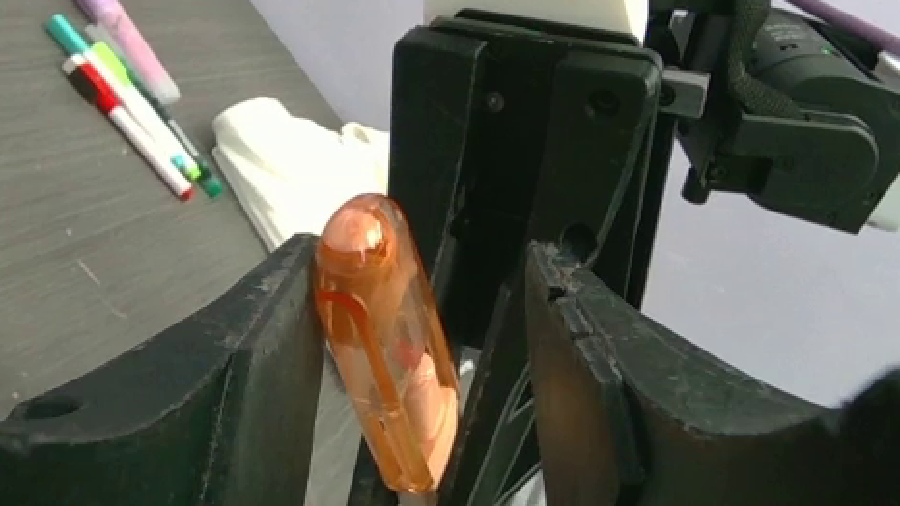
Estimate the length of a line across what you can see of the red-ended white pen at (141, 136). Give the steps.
Physical size ≈ 10.9 cm
Endpoints: (68, 58), (192, 191)
Size in pixels = √((192 - 68)² + (191 - 58)²) = 182 px
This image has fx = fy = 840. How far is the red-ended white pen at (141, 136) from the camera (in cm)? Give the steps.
Distance from the camera = focal length × physical size / size in pixels = 840 × 10.9 / 182 = 50.3 cm
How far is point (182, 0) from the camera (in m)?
0.686
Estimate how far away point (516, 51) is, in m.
0.204
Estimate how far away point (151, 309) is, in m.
0.439
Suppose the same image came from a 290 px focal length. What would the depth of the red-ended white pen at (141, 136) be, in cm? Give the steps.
Distance from the camera = focal length × physical size / size in pixels = 290 × 10.9 / 182 = 17.4 cm
